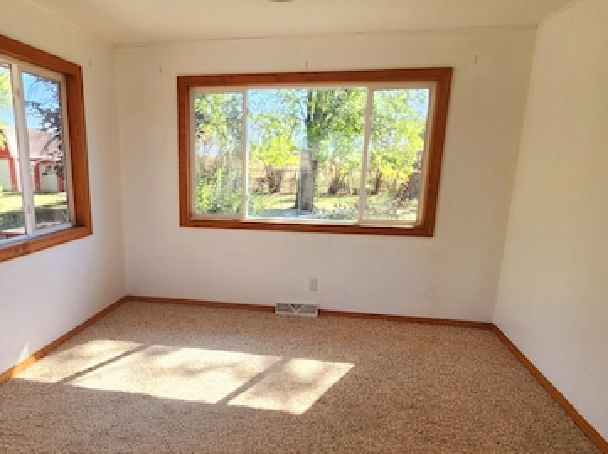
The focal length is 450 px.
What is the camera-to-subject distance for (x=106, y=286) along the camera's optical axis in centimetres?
385

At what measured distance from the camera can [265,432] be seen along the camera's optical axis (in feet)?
7.39

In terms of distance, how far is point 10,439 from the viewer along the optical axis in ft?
6.51

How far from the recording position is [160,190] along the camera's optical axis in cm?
405

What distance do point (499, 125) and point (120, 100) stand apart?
3160 mm

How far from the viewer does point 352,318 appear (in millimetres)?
4028

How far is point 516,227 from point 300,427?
2.35 m

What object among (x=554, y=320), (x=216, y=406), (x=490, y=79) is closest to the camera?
(x=216, y=406)

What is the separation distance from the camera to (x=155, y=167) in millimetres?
4009

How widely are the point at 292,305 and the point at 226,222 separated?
97 cm

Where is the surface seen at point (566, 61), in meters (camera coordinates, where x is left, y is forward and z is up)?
(-1.59, 3.14, 1.01)

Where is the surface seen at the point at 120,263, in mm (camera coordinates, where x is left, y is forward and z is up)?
(1800, 4104, -357)

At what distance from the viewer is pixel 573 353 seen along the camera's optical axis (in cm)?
273

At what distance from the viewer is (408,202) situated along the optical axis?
3.98 metres

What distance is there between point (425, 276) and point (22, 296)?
313 centimetres

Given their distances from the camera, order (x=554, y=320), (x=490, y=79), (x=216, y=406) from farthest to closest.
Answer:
(x=490, y=79) > (x=554, y=320) > (x=216, y=406)

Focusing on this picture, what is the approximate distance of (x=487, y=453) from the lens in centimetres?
225

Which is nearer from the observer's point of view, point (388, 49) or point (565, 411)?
point (565, 411)

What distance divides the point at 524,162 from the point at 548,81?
22.3 inches

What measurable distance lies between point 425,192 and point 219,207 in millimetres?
1793

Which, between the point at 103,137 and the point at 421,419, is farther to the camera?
the point at 103,137

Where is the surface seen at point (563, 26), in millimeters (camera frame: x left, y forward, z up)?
(-1605, 3223, 1258)

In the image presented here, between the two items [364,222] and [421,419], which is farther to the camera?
[364,222]
